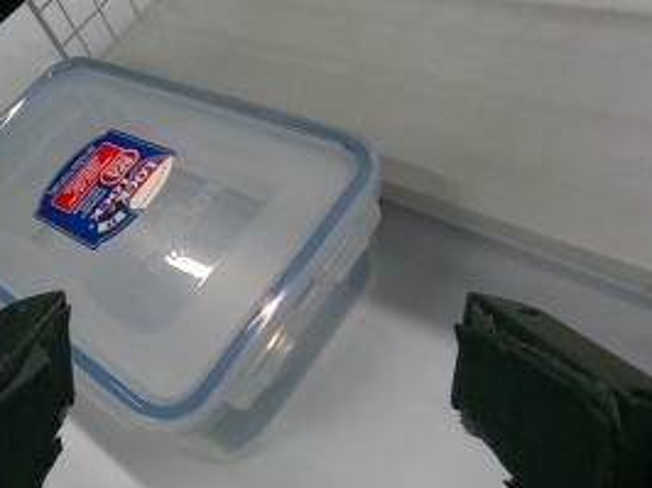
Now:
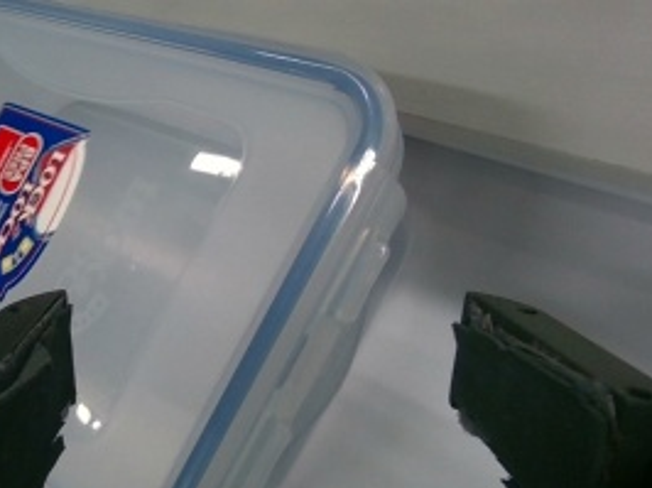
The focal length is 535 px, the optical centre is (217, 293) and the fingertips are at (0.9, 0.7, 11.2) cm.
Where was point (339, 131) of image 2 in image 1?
[342, 172]
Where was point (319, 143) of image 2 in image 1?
[328, 178]
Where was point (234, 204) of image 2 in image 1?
[265, 210]
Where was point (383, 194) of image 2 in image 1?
[368, 208]
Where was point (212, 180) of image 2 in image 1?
[250, 194]
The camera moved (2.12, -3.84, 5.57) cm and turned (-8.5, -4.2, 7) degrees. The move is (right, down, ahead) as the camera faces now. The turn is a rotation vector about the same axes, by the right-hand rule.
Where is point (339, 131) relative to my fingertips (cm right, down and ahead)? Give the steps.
In image 1: (342, 172)
Lens distortion: small
Corrected for the turn = (342, 172) rotated by (8.5, 4.2, -7) degrees = (369, 64)
Shift in y = 64 - 131 = -67 px
Pixels from centre = 64 - 293 = -229 px
Depth = (focal length · move down - pixels from centre · move ahead) / shift = (535 · (-3.84) - (-229) · 5.57) / (-67) = (-2054.4 - (-1275.53)) / (-67) = -778.87 / (-67) = 11.6 cm
Right of the camera = (x - centre x) · depth / focal length = (339 - 217) · 11.6 / 535 = 2.6 cm
Down from the camera = (y - centre y) · depth / focal length = (131 - 293) · 11.6 / 535 = -3.5 cm
From the fingertips = (right, down, depth) - fingertips = (2.6, -3.5, 11.6) - (0.9, 0.7, 11.2) = (1.7, -4.2, 0.4) cm
Between the fingers? no
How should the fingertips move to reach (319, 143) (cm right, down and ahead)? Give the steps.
In image 1: (328, 178)
Lens distortion: small
Corrected for the turn = (328, 178) rotated by (8.5, 4.2, -7) degrees = (355, 73)
Shift in y = 73 - 143 = -70 px
Pixels from centre = 73 - 293 = -220 px
Depth = (focal length · move down - pixels from centre · move ahead) / shift = (535 · (-3.84) - (-220) · 5.57) / (-70) = (-2054.4 - (-1225.4)) / (-70) = -829 / (-70) = 11.8 cm
Right of the camera = (x - centre x) · depth / focal length = (319 - 217) · 11.8 / 535 = 2.2 cm
Down from the camera = (y - centre y) · depth / focal length = (143 - 293) · 11.8 / 535 = -3.3 cm
From the fingertips = (right, down, depth) - fingertips = (2.2, -3.3, 11.8) - (0.9, 0.7, 11.2) = (1.3, -4.0, 0.6) cm
Between the fingers? no
